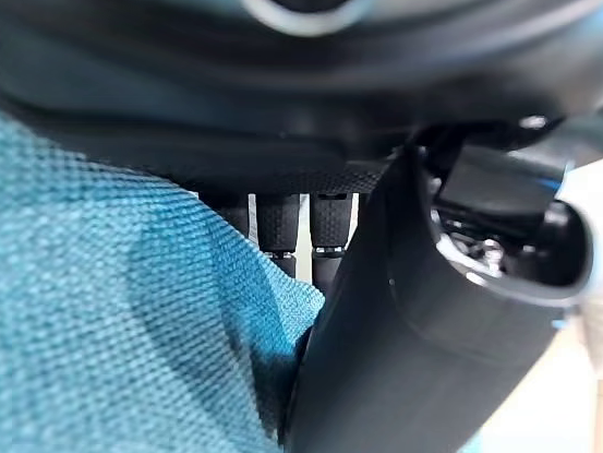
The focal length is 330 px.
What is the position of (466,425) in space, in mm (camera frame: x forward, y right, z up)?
(64, 32, -39)

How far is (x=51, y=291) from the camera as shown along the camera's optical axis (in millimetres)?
63

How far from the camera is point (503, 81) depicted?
0.162 ft

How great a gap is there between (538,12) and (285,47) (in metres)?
0.035

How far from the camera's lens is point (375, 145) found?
0.061 metres

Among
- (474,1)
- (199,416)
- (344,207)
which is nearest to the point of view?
(474,1)

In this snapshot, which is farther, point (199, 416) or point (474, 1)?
point (199, 416)

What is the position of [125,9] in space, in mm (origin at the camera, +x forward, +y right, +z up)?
(48, -25, 31)

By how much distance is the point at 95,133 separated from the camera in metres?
0.065

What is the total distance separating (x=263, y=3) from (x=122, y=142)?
4.0 cm

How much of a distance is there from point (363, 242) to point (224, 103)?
3.7 centimetres

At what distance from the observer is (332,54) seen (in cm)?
5.1

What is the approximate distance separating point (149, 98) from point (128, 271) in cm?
3.3

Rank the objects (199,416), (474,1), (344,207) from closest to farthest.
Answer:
(474,1), (199,416), (344,207)

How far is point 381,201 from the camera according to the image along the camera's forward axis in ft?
0.208

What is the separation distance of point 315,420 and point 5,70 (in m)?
0.091

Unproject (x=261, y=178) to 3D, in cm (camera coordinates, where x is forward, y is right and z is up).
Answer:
(7.7, -0.9, 1.1)

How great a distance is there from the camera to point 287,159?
0.067 m

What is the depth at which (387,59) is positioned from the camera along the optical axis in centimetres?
5.1

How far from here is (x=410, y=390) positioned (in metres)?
0.062

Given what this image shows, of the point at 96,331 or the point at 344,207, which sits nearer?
the point at 96,331
